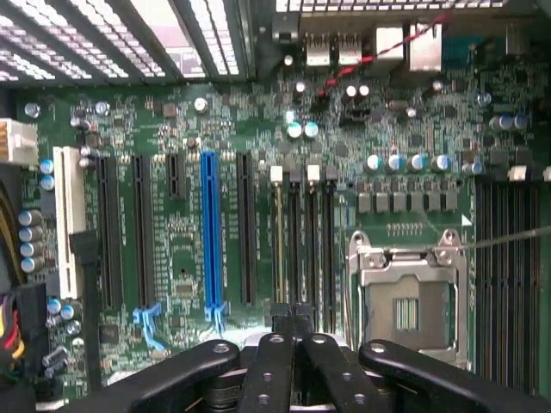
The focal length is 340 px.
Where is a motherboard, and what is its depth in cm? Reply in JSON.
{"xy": [234, 200], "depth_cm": 20.5}
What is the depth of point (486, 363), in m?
0.207
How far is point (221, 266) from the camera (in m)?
0.204
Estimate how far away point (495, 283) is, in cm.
20.5
